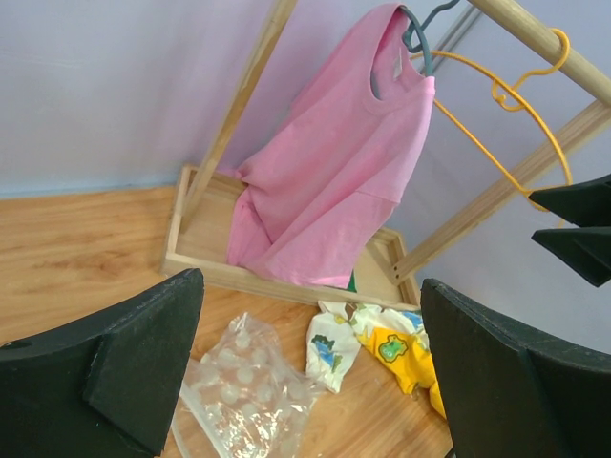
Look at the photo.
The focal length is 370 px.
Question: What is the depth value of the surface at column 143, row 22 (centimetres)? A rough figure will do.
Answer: Around 49 cm

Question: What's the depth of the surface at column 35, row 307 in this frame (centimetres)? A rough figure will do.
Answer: Around 51 cm

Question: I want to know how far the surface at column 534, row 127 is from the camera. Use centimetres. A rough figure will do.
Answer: Around 77 cm

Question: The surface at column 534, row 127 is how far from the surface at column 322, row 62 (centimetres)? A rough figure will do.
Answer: Around 46 cm

